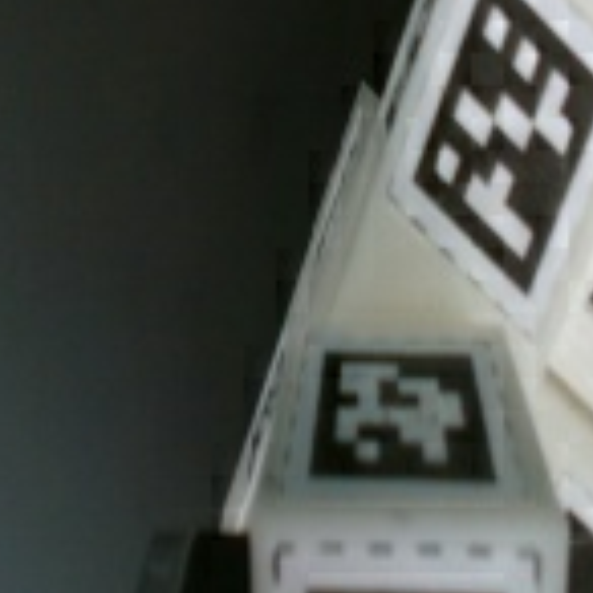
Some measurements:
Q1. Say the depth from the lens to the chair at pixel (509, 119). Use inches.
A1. About 3.6 inches.

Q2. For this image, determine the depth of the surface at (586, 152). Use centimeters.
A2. About 9.0 centimeters.

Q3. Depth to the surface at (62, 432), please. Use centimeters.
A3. About 22.0 centimeters.

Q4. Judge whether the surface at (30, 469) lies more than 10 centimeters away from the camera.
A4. Yep.

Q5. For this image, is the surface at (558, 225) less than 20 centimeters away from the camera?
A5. Yep.

